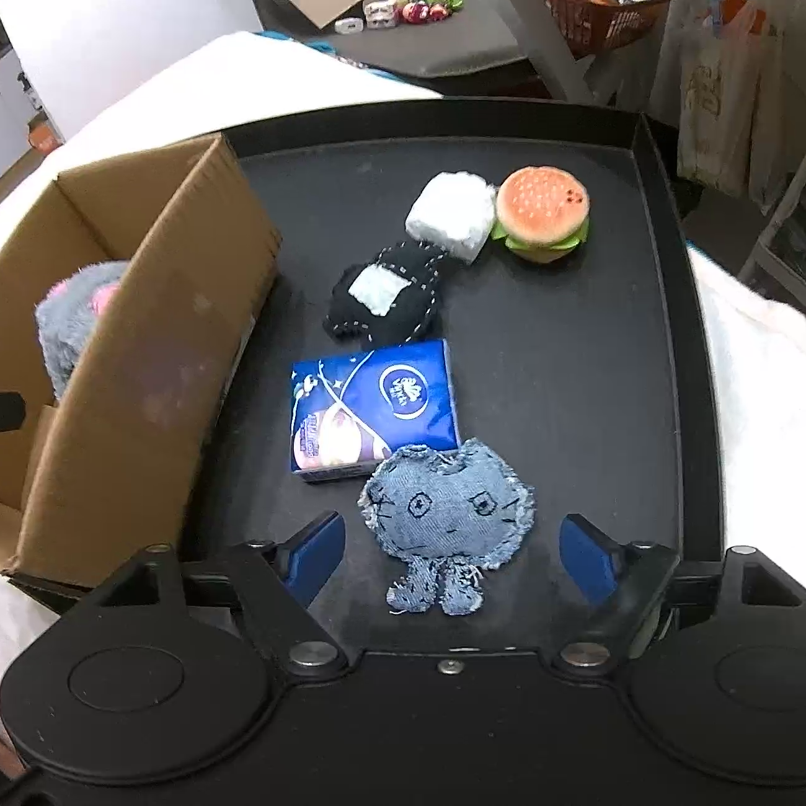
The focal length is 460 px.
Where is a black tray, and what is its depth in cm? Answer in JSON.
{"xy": [562, 371], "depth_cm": 21.1}
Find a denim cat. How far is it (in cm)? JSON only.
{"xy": [448, 514], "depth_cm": 16.4}
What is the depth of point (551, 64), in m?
0.43
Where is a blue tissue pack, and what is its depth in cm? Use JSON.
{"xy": [371, 408], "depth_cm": 18.8}
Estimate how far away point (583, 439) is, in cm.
19.8
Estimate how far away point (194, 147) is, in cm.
17.0
